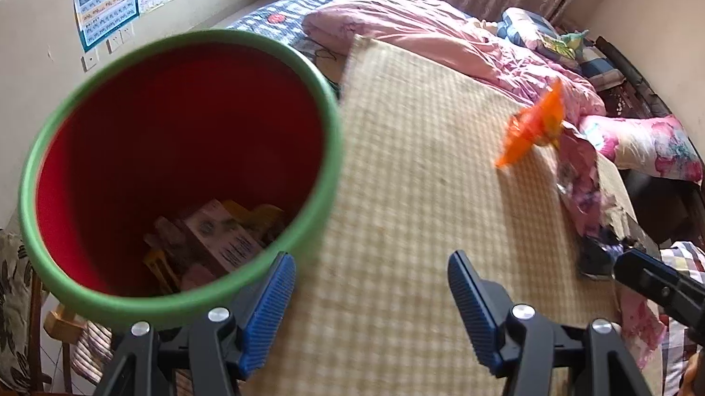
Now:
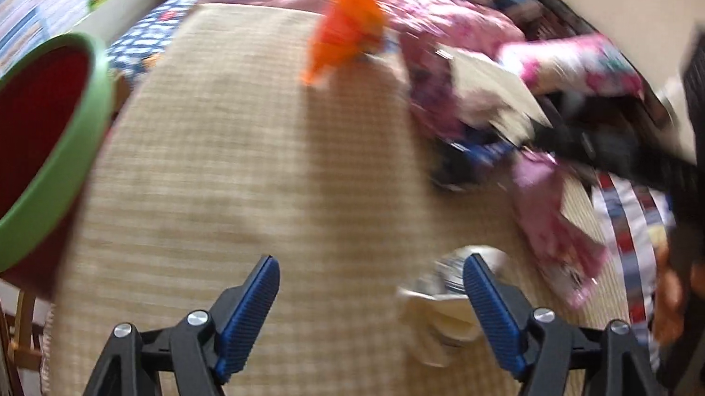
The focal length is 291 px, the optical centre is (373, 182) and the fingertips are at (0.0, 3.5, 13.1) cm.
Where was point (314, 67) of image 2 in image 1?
[505, 154]
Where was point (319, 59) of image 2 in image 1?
[510, 148]
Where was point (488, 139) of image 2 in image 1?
[609, 237]
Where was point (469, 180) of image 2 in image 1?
[603, 272]
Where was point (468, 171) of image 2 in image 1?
[604, 266]
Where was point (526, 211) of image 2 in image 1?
[625, 298]
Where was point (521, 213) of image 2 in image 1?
[621, 298]
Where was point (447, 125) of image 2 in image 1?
[592, 226]
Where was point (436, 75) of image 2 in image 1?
[586, 180]
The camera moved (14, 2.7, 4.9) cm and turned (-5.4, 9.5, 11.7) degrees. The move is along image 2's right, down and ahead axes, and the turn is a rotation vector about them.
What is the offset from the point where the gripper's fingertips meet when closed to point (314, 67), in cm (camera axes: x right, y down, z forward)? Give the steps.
Same point in image 1: (505, 154)
Lens distortion: too large to triangulate
Estimated depth ≈ 25.4 cm
Right of the camera ≈ -5.6 cm
Down from the camera ≈ -10.8 cm
From the fingertips = (right, down, depth) - fingertips = (-5.6, -10.8, 25.4) - (0.0, 3.5, 13.1) = (-5.6, -14.3, 12.3) cm
Between the fingers? no
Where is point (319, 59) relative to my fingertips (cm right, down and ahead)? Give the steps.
Same point in image 1: (510, 148)
Lens distortion: too large to triangulate
Estimated depth ≈ 25.0 cm
Right of the camera ≈ -5.0 cm
Down from the camera ≈ -11.4 cm
From the fingertips = (right, down, depth) - fingertips = (-5.0, -11.4, 25.0) - (0.0, 3.5, 13.1) = (-5.0, -14.9, 11.9) cm
Between the fingers? no
